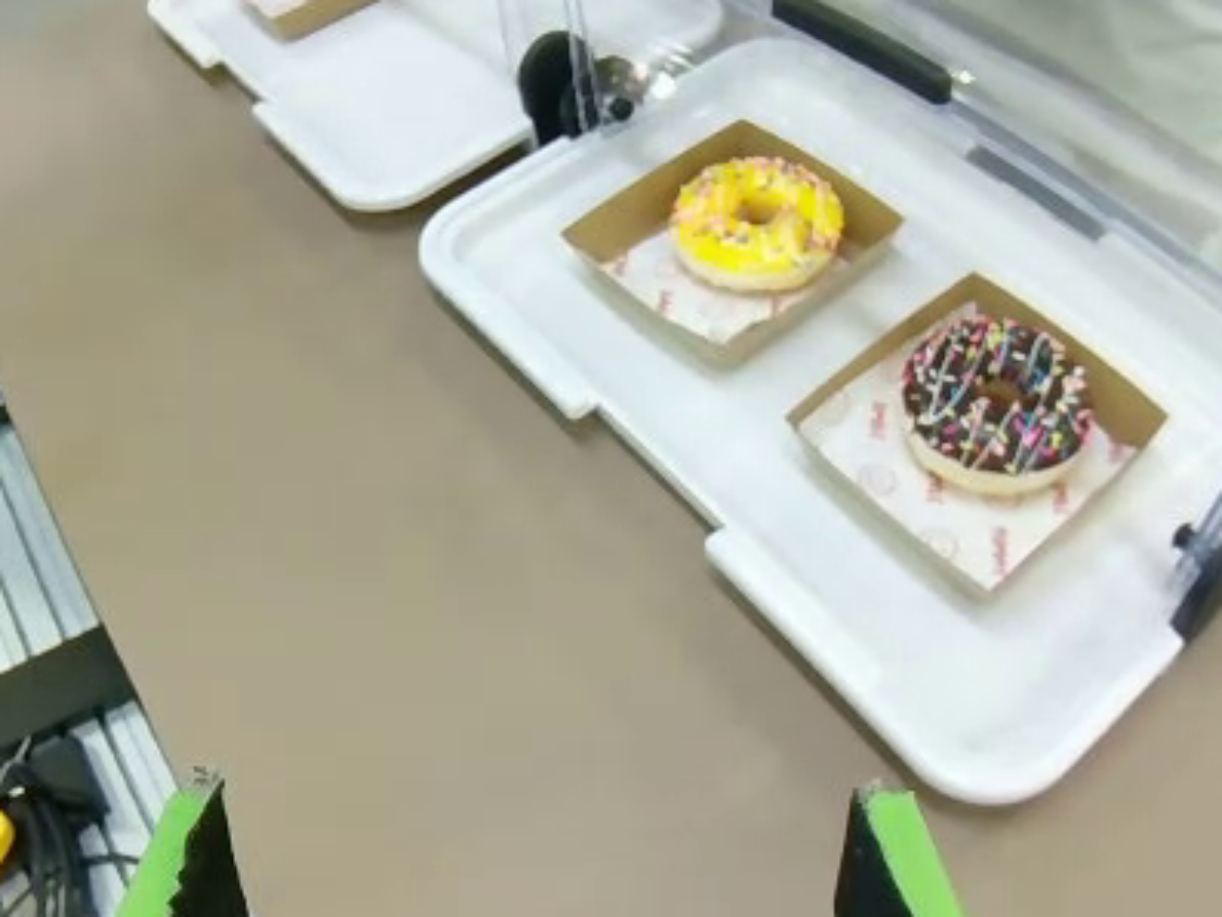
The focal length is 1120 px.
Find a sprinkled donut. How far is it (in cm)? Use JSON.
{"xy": [998, 413], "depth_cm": 47.3}
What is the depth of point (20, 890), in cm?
63.4
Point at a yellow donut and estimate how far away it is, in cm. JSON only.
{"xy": [761, 223], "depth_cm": 59.1}
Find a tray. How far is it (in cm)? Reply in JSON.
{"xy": [992, 690], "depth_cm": 43.8}
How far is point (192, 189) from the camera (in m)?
0.761
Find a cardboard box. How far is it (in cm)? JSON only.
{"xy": [623, 238], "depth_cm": 62.2}
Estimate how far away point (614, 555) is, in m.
0.525
